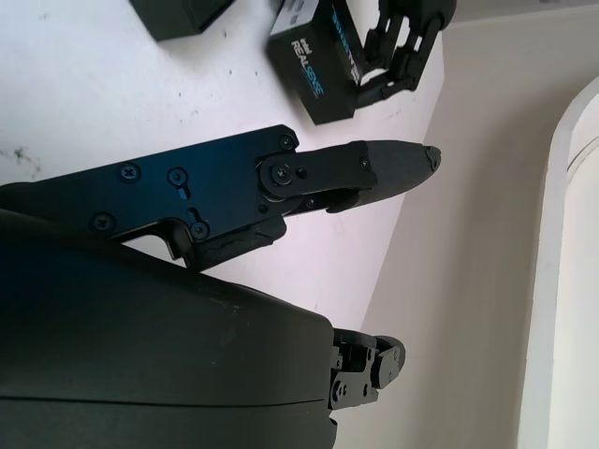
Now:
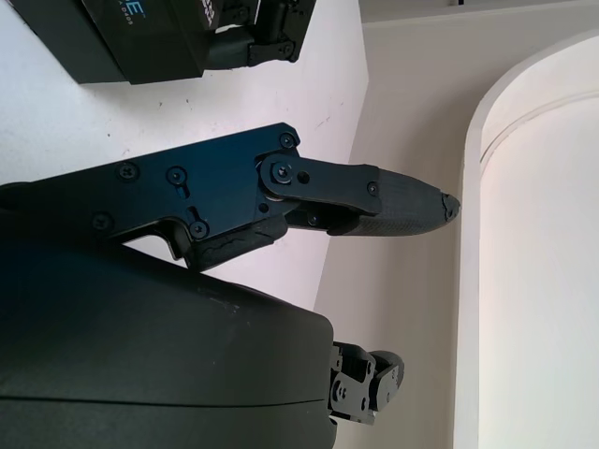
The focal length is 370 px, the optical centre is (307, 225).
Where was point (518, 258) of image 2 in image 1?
out of view
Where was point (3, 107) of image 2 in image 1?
[90, 54]
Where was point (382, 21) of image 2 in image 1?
[465, 19]
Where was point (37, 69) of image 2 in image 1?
[122, 24]
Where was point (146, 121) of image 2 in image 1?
[215, 87]
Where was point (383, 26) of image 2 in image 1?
[466, 24]
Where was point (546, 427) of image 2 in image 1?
out of view
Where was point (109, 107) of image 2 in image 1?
[183, 68]
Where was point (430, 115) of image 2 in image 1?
[512, 116]
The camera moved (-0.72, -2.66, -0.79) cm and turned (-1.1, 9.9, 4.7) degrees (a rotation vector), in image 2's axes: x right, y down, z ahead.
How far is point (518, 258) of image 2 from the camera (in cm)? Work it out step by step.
Match in image 1: out of view, so can't triangulate
Depth ≈ 67.9 cm
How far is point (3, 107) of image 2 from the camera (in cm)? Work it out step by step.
Match in image 1: (90, 54)
Lens distortion: small
Without the rotation = (90, 54) rotated by (1.1, -9.9, -4.7) degrees = (-26, 45)
Parallax in y = 45 - 107 = -62 px
Pixels from centre = 45 - 225 = -180 px
Depth = (focal length * move down - pixels from centre * move ahead) / parallax = (370 * (-2.66) - (-180) * (-0.79)) / (-62) = (-984.2 - 142.2) / (-62) = -1126.4 / (-62) = 18.2 cm
